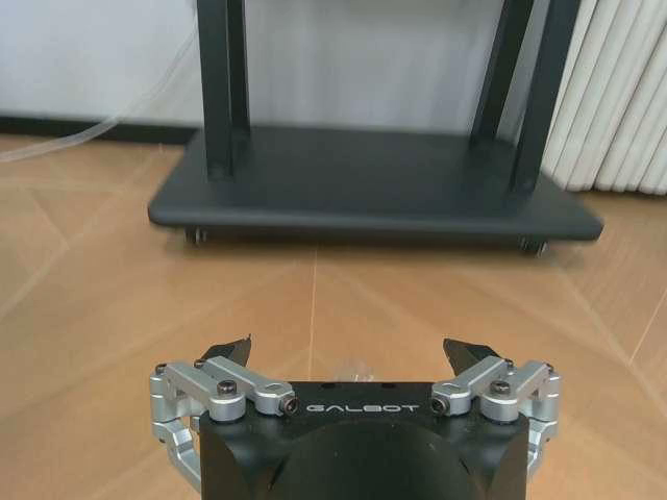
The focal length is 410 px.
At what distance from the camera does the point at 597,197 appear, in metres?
0.921
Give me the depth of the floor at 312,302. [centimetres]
57.2
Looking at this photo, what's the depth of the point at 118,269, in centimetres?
60.9
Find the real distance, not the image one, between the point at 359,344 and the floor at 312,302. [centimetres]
9.6
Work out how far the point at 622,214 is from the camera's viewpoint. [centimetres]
86.2
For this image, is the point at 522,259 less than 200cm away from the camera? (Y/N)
Y
